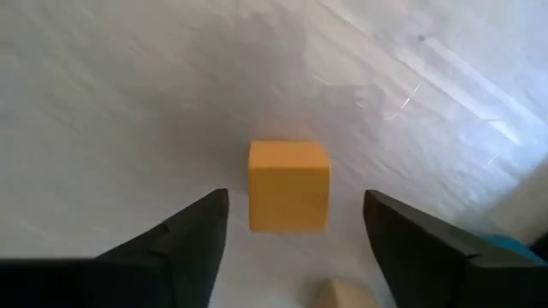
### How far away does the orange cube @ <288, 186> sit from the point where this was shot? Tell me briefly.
Estimated at 99 mm.

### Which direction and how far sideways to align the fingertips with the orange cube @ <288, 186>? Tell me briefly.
Something like 5 mm left.

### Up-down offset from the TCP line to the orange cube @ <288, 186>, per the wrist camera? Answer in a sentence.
That's 11 mm up, gripper frame.

